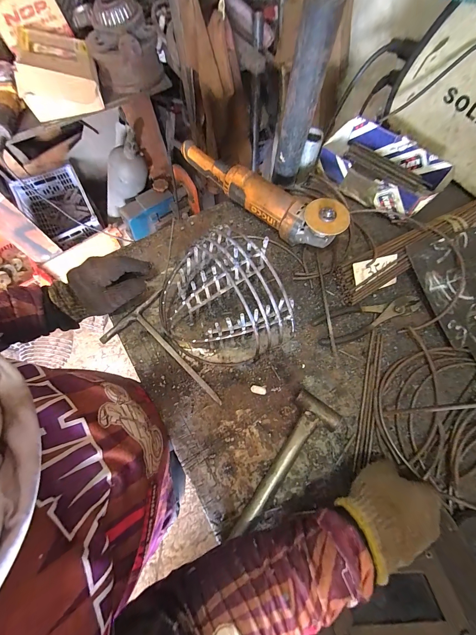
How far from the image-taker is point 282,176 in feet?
1.741

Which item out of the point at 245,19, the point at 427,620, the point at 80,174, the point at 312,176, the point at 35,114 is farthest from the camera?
the point at 80,174

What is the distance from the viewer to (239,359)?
0.447 metres

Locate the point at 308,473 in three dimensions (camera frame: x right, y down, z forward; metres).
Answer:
(0.103, 0.229, 0.385)

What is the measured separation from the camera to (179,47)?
81.3 cm

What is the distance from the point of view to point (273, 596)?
244mm

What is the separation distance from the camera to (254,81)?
0.939m

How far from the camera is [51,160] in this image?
1.592 metres

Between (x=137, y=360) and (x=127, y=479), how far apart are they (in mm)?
191

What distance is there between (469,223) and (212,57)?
77.1cm

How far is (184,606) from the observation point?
24.9 cm

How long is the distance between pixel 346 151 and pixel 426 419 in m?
0.574

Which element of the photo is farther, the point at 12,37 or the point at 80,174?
the point at 80,174

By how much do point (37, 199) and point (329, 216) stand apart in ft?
5.549

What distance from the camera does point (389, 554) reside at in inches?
10.02

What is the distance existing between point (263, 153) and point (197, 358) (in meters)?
1.193

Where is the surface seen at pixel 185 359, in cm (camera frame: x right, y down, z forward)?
(-8.9, 7.0, 44.3)

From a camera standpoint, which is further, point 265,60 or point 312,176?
point 265,60

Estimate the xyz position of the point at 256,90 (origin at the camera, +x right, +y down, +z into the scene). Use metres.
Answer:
(0.070, -0.844, 0.974)

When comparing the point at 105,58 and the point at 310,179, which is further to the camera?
the point at 105,58

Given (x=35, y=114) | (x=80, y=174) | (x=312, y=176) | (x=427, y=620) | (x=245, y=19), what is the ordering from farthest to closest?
(x=80, y=174)
(x=245, y=19)
(x=35, y=114)
(x=312, y=176)
(x=427, y=620)

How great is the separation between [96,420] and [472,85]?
2.550 ft

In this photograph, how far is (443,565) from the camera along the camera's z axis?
0.304 meters
